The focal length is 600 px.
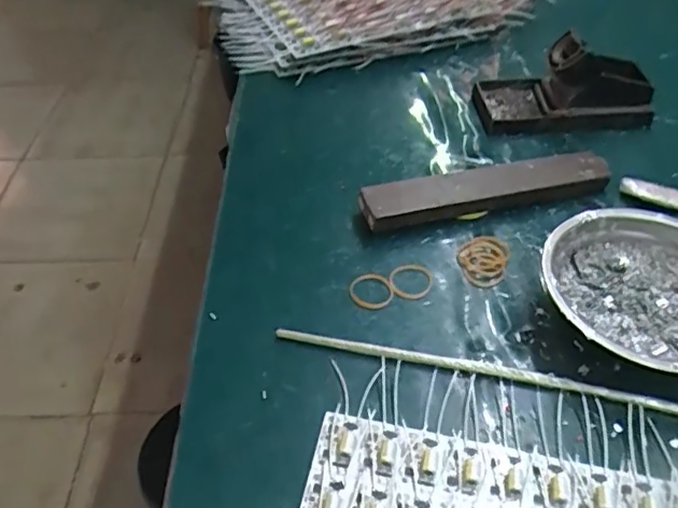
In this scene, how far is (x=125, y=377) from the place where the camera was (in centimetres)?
124.5

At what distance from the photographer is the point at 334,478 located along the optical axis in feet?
1.048

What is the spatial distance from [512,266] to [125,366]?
1.029m

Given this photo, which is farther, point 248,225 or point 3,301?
point 3,301

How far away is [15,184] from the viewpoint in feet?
4.221

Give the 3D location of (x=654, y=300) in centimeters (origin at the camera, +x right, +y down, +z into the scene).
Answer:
(20.7, 3.1, 39.5)

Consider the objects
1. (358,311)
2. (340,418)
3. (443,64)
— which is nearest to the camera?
(340,418)

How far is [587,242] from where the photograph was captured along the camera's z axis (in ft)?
1.349

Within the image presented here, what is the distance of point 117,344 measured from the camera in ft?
4.159

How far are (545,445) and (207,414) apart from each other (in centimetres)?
19.2

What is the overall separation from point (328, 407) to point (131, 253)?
3.511 ft

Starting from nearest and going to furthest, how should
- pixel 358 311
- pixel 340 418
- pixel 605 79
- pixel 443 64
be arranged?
pixel 340 418 → pixel 358 311 → pixel 605 79 → pixel 443 64

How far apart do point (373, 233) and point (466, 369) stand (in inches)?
5.02

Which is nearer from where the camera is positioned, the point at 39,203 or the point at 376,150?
the point at 376,150

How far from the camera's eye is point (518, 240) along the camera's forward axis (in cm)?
44.4

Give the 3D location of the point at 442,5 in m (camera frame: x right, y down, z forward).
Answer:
(0.108, -0.258, 0.626)

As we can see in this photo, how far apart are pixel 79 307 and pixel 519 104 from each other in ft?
3.402

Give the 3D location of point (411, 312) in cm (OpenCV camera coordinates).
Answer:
(4.8, 3.9, 40.1)

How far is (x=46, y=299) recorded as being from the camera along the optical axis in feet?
4.091

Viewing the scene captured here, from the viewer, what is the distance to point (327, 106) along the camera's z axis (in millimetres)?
559

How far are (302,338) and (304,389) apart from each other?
3.3 centimetres

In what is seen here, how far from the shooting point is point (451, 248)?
17.16 inches

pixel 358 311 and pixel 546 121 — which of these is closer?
pixel 358 311
